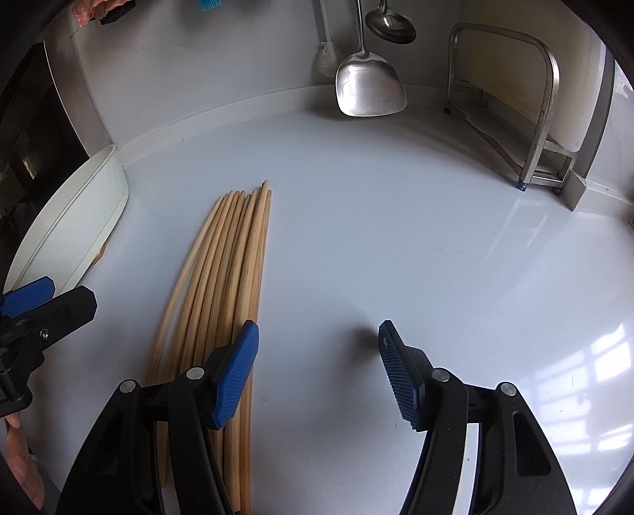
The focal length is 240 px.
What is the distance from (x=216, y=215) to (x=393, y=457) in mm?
214

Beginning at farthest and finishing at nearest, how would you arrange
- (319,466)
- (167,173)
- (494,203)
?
(167,173) > (494,203) > (319,466)

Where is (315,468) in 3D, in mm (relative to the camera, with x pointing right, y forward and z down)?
(-1, 89, 96)

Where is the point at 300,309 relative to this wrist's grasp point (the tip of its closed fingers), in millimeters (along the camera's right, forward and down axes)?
(-11, 11, -13)

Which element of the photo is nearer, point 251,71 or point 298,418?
point 298,418

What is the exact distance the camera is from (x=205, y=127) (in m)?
0.353

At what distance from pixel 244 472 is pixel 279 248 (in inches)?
5.63

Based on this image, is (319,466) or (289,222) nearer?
(319,466)

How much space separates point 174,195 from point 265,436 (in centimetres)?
26.1

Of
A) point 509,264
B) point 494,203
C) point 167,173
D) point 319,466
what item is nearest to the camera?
point 319,466

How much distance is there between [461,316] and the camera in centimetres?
12.4

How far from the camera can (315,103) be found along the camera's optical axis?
0.329 meters

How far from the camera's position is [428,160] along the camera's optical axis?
0.707 ft

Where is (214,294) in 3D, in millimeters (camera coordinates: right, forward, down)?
(-68, 150, 16)

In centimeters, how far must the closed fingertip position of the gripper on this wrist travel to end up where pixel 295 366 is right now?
2.1

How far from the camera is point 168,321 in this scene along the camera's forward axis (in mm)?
144

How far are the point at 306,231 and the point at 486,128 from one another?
27.4 centimetres

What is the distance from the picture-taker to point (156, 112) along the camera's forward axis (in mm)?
316

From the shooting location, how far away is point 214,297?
5.79 inches

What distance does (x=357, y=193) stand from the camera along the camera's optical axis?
0.635 feet

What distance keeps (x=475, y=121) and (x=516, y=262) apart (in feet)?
0.714

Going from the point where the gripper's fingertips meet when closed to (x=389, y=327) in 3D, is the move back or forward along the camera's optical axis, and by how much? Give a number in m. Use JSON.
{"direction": "back", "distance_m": 0.021}

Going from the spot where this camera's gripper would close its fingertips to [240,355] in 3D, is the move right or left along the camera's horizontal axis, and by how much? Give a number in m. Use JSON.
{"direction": "left", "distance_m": 0.033}

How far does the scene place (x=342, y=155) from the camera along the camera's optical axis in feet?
0.763

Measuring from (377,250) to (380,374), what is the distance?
0.080 meters

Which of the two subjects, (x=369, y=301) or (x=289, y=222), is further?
(x=289, y=222)

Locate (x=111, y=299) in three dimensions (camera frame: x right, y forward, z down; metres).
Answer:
(-0.189, 0.165, 0.027)
